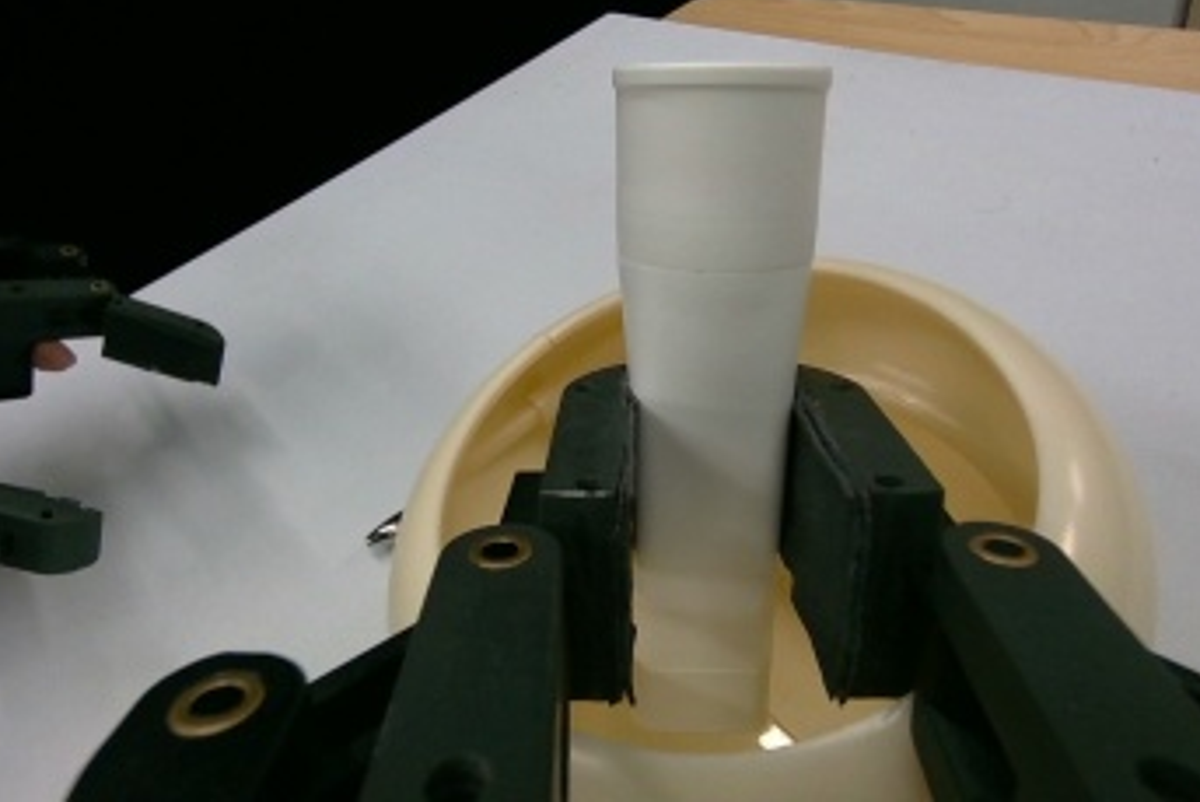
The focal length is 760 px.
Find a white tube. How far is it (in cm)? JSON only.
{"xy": [715, 295], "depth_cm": 8.3}
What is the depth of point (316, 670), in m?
0.210
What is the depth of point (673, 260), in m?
0.083
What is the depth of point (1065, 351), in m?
0.224
